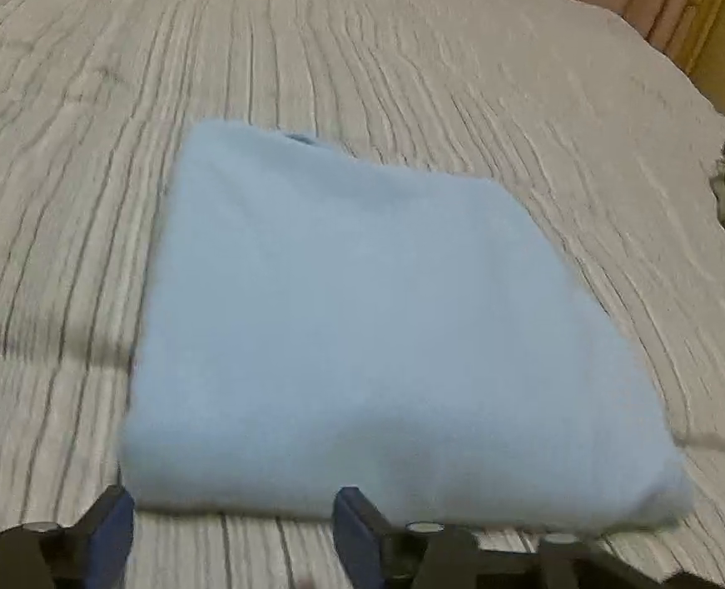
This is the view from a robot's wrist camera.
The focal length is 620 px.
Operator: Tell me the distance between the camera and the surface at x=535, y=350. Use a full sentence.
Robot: The depth of the surface at x=535, y=350 is 27.8 cm.
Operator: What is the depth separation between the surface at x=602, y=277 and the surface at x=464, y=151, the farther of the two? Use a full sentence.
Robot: From the viewpoint, the surface at x=464, y=151 is farther than the surface at x=602, y=277 by approximately 11.3 cm.
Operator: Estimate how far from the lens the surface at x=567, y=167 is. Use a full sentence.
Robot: The distance between the lens and the surface at x=567, y=167 is 60.3 cm.
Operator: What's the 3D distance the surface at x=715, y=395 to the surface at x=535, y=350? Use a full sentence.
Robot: The real-world distance between the surface at x=715, y=395 and the surface at x=535, y=350 is approximately 20.0 cm.
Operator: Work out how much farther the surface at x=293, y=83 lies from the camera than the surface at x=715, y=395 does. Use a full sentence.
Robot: Depth-wise, the surface at x=293, y=83 exceeds the surface at x=715, y=395 by 15.4 cm.
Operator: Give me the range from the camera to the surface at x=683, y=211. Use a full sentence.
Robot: The surface at x=683, y=211 appears at a camera distance of 66.6 cm.
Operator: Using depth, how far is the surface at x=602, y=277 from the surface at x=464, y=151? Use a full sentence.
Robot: The 3D distance between the surface at x=602, y=277 and the surface at x=464, y=151 comes to 18.0 cm.
